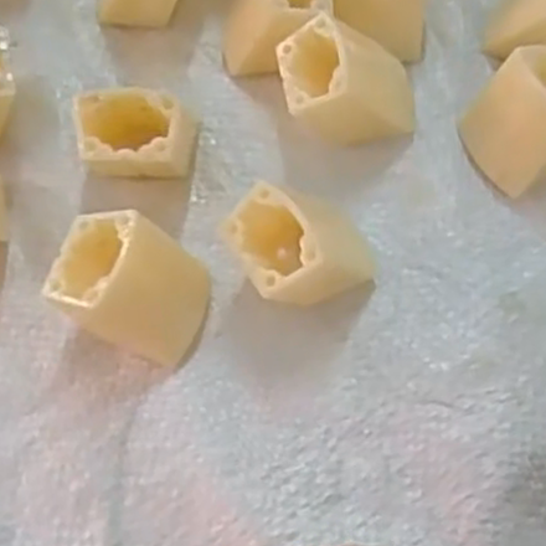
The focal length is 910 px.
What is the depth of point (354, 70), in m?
0.311
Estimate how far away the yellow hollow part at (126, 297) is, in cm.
29.3
